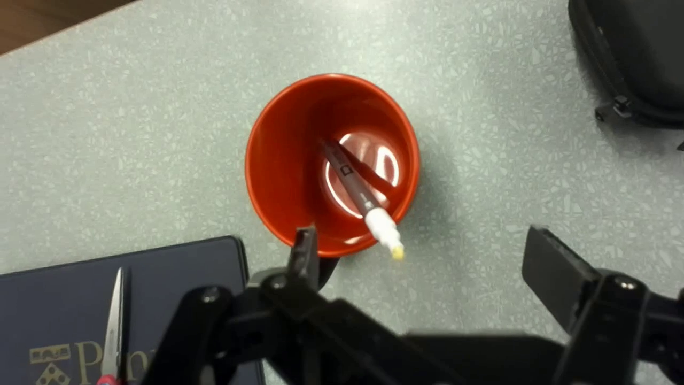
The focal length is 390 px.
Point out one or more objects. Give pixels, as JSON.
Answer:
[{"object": "marker", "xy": [359, 193]}]

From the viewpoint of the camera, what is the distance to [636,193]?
22.2cm

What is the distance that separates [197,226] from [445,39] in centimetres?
22.8

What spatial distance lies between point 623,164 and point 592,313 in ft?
0.557

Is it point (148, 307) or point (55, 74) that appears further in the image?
point (55, 74)

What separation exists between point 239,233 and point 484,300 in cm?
17.9

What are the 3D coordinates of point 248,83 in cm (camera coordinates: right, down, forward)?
(-7.2, -8.3, 29.7)

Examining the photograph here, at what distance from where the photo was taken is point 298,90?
19.3 cm

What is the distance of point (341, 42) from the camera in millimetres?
275

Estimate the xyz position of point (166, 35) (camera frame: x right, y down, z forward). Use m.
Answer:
(-0.144, -0.128, 0.319)

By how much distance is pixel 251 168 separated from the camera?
0.644 feet

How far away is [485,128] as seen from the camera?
24.6 cm

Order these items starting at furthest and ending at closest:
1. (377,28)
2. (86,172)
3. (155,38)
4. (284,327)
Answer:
(86,172) → (155,38) → (377,28) → (284,327)

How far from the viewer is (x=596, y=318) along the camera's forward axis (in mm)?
92

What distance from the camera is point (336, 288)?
0.272 meters

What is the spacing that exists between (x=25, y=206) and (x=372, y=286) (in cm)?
33.4

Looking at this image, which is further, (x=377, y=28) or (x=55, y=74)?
(x=55, y=74)

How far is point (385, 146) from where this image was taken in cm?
25.1
